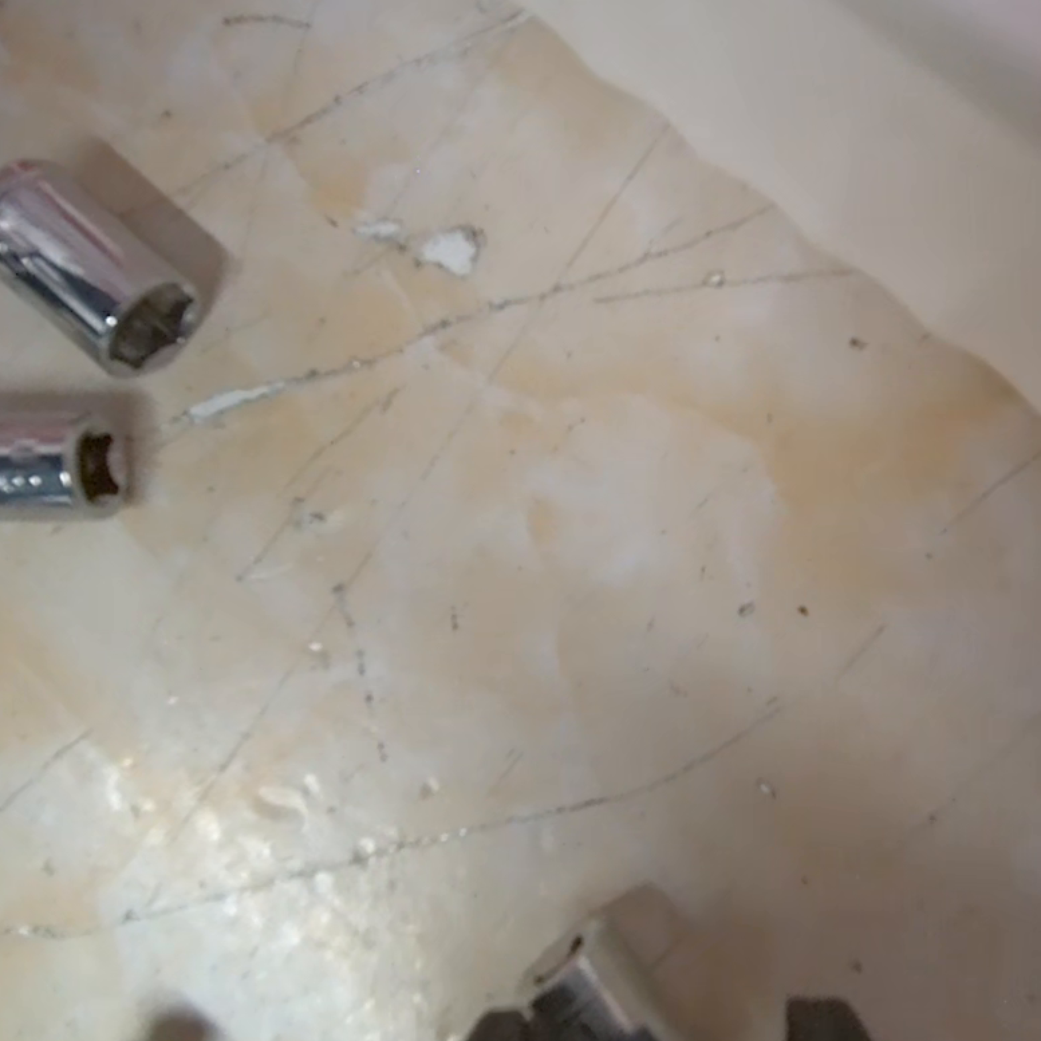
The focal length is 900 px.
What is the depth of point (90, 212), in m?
0.102
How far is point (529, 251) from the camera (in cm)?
11.3
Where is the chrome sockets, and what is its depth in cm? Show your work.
Pixel: (85, 261)
Endpoints: (40, 309), (123, 218)
Span in pixels = √((123 − 40)² + (309 − 218)²) = 123 px
True span ≈ 1.3 cm
Distance = focal length × true span / span in pixels = 900 × 1.3 / 123 = 9.5 cm
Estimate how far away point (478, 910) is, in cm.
11.1
